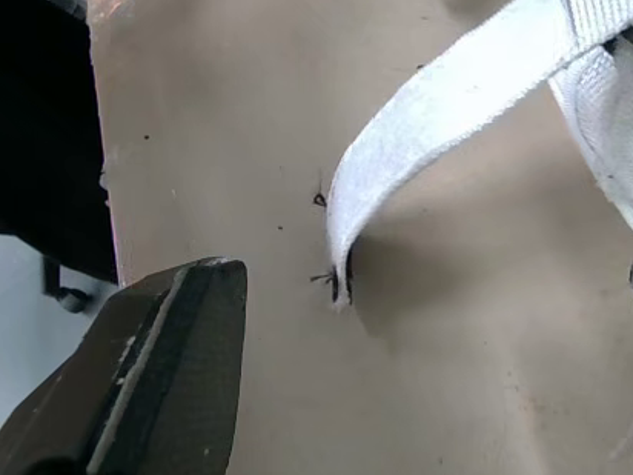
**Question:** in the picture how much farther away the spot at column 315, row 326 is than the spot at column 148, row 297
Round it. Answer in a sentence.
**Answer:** The depth gap between the spot at column 148, row 297 and the farther spot at column 315, row 326 is 8 cm.

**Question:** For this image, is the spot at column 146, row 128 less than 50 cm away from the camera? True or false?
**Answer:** True.

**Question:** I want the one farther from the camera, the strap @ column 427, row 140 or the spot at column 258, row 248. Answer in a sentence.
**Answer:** Of the pair the strap @ column 427, row 140 and the spot at column 258, row 248, the one farther out is the spot at column 258, row 248.

